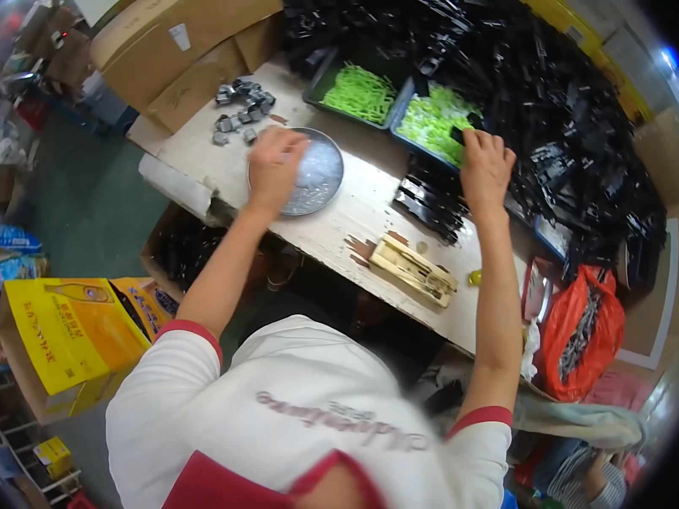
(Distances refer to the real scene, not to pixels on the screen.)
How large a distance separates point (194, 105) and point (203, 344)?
42.5cm

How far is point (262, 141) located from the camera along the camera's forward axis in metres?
0.29

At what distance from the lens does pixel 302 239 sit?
387mm

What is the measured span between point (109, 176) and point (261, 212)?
150.8cm

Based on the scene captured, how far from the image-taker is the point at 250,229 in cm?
29.9

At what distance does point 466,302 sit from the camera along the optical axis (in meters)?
0.39

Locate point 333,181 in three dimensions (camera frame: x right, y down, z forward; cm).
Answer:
(-0.9, -11.2, 39.4)

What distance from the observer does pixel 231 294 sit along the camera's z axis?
31.6cm

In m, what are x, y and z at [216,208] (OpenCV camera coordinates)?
(-0.197, -0.074, 0.383)

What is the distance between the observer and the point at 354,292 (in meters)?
0.54

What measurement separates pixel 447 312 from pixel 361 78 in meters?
0.42

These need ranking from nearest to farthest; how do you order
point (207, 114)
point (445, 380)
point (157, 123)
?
1. point (157, 123)
2. point (207, 114)
3. point (445, 380)

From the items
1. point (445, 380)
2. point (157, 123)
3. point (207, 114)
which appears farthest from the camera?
point (445, 380)

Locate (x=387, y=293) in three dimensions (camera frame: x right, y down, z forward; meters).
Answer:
(0.073, 0.059, 0.386)

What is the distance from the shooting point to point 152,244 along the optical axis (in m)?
0.64

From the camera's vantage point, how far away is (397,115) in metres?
0.34

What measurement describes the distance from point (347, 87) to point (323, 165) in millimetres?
155

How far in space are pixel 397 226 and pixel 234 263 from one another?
0.24m

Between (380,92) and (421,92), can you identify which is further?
(380,92)

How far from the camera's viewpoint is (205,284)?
286 millimetres

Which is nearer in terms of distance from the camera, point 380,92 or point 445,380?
point 380,92

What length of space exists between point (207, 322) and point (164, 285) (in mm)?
499
